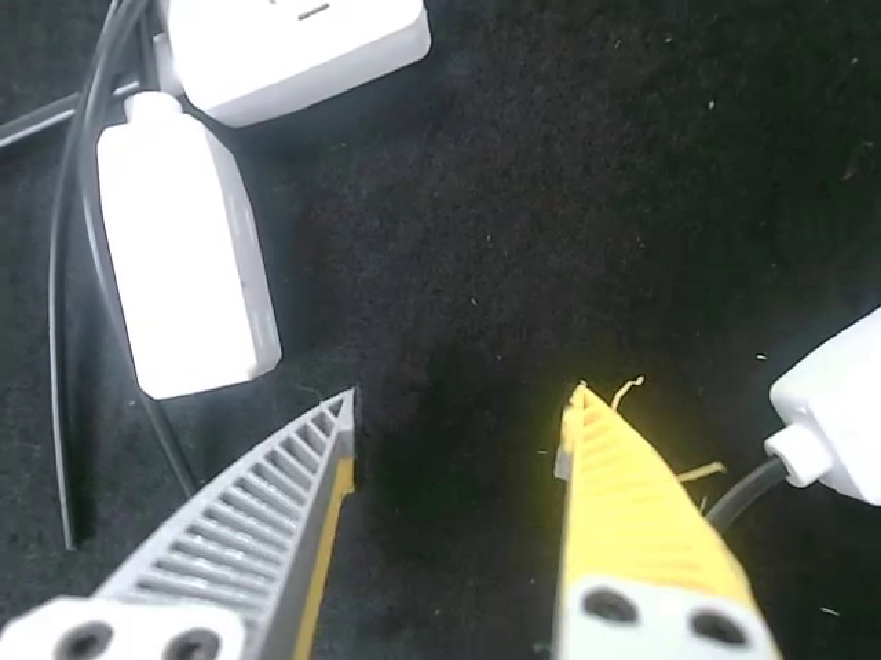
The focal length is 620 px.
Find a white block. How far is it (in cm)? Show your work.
Position in the image: (296, 57)
Edge pixels: (174, 63), (410, 63)
Apparent size = 410 − 174 = 236 px
Actual size ≈ 4.6 cm
Depth = focal length × actual size / apparent size = 620 × 4.6 / 236 = 12.1 cm
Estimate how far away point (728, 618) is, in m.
0.07
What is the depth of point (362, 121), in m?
0.14
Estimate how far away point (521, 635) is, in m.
0.14
